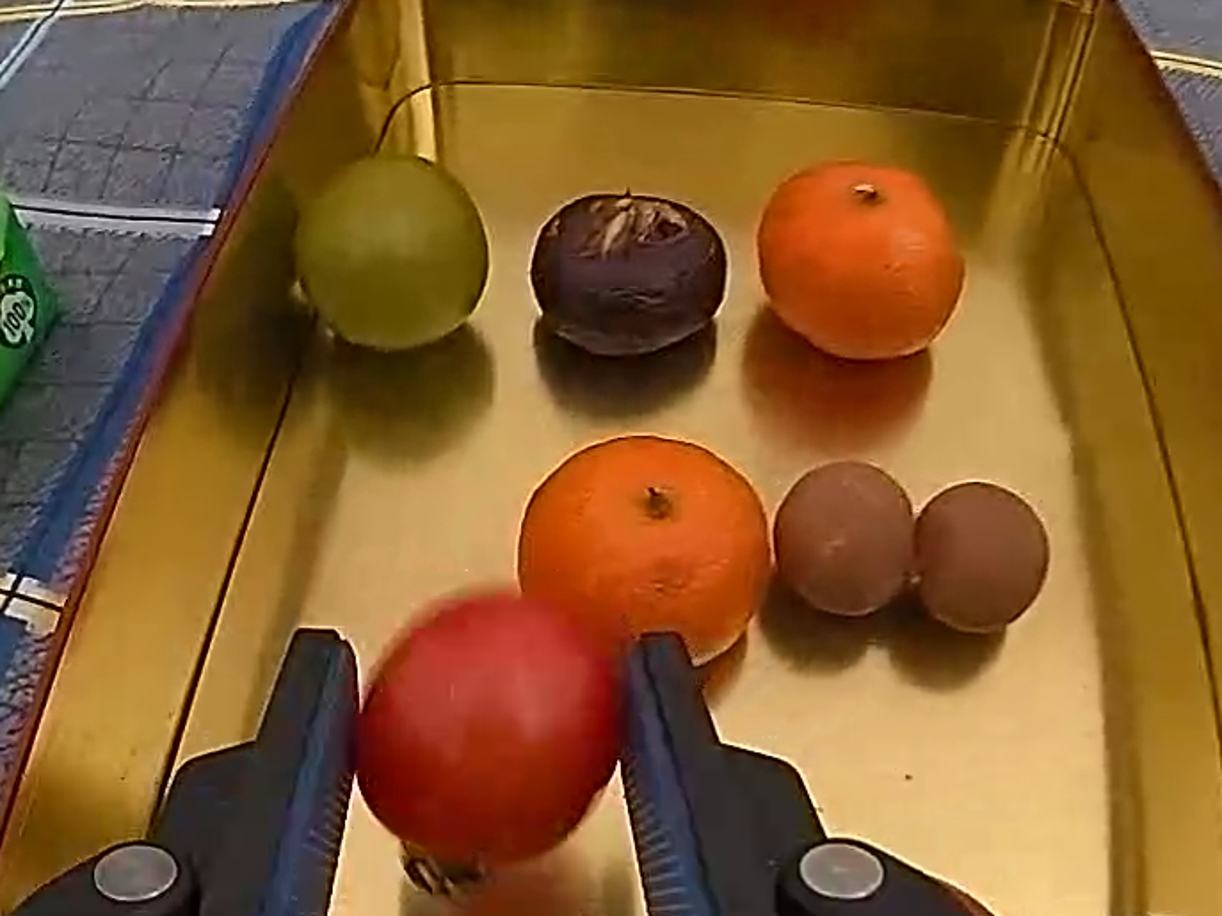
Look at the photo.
In a depth visualization where nearer surfaces are drawn brighter, which would appear brighter, the dark chestnut or the red fruit at pixel (490, 726)? -> the red fruit
Which object has less sideways clearance from the picture's left border, the dark chestnut or the green fruit at pixel (392, 251)? -> the green fruit
In Hebrew reading order, which of the dark chestnut or the green fruit at pixel (392, 251) would be read last? -> the green fruit
